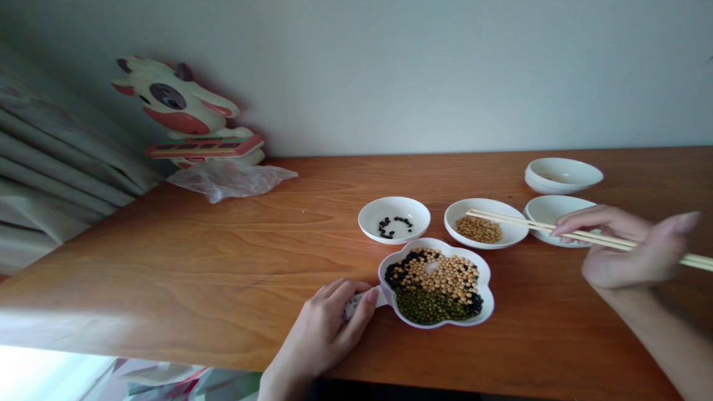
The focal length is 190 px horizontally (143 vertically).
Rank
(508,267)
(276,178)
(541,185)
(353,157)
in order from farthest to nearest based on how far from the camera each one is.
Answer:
(353,157) > (276,178) > (541,185) > (508,267)

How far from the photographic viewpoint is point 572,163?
0.337 metres

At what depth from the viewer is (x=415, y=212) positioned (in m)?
0.322

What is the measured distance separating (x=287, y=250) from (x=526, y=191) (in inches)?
20.10

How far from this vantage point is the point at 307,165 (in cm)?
59.5

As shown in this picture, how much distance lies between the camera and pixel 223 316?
0.280 metres

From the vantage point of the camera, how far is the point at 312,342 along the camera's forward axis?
189 mm

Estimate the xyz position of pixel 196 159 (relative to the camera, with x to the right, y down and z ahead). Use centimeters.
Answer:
(-40.4, -13.6, 56.8)

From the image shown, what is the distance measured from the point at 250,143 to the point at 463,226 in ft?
1.898

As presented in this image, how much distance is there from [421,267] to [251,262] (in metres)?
0.285

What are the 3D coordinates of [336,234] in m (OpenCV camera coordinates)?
(-0.035, 0.084, 0.366)

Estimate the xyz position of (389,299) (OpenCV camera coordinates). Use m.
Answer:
(0.040, 0.157, 0.218)

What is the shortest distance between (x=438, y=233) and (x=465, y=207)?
0.080m

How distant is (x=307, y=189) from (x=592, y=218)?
48.9 centimetres

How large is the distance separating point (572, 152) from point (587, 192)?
0.441ft

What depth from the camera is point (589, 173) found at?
0.320 metres

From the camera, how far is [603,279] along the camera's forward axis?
5.27 inches

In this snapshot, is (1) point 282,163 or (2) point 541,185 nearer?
(2) point 541,185

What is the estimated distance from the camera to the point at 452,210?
298 mm

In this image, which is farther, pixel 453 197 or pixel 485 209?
pixel 453 197

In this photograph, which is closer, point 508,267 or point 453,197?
point 508,267

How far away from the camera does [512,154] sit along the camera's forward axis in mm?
479

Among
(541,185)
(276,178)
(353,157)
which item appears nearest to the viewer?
(541,185)
